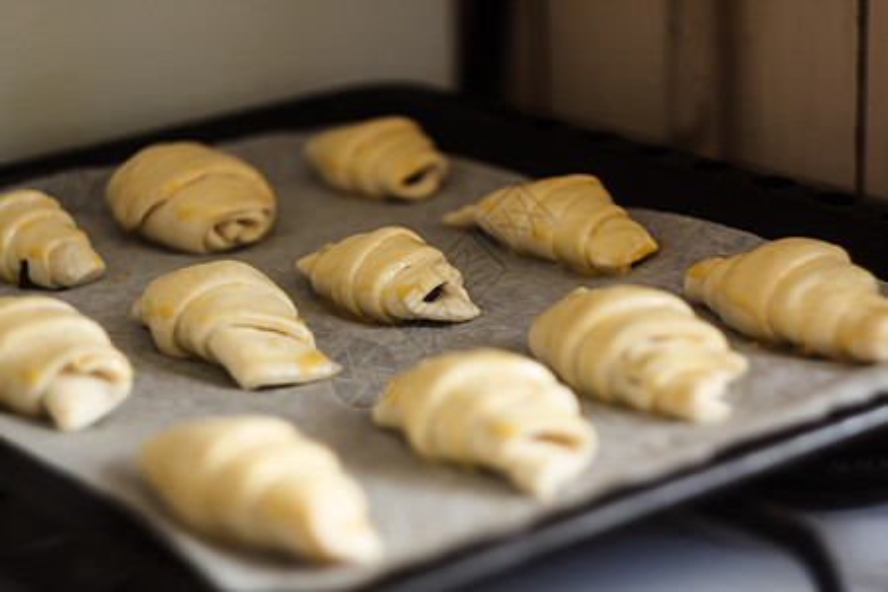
Operator: Jaw opening for the pastry dough at pixel (261, 488)? In millimetres, please.
Robot: around 45 mm
Operator: How far away from the viewer does the pastry dough at pixel (261, 488) sit? In millimetres, please.
Robot: around 678 mm
Operator: Roughly how long would you say the pastry dough at pixel (261, 488) is? In millimetres, please.
Robot: around 90 mm
